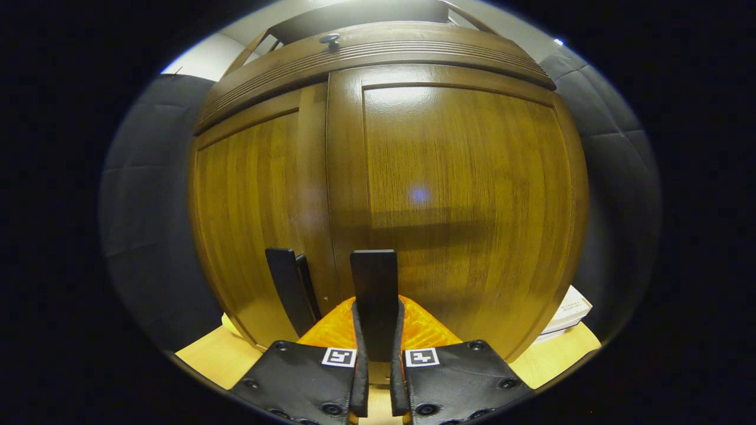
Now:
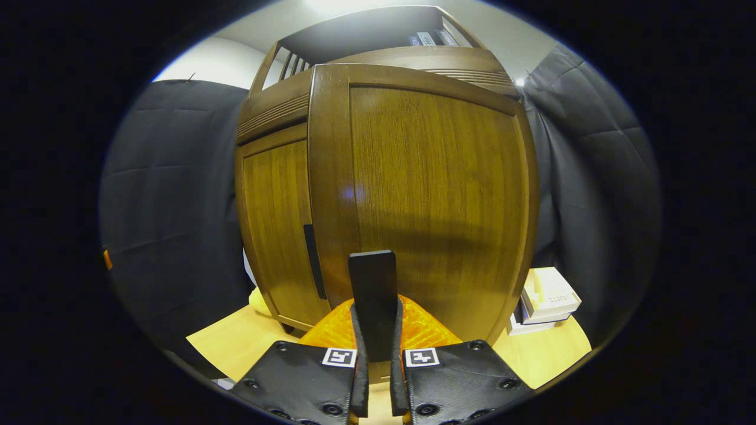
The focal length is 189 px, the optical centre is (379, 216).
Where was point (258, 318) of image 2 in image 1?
[236, 340]
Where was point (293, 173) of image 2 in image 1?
[253, 167]
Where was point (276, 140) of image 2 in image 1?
[236, 124]
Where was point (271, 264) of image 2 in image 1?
[235, 291]
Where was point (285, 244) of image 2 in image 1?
[246, 269]
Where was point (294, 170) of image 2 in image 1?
[254, 163]
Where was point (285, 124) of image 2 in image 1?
[250, 102]
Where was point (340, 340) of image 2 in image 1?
on the gripper
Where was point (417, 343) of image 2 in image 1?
on the gripper
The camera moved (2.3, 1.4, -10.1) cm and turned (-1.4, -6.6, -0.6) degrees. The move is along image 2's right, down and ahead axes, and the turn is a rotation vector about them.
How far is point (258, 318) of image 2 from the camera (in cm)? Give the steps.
Same point in image 1: (236, 340)
Lens distortion: too large to triangulate
Estimated depth ≈ 49.6 cm
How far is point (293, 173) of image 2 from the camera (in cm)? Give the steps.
Same point in image 1: (253, 167)
Lens distortion: too large to triangulate
Estimated depth ≈ 28.6 cm
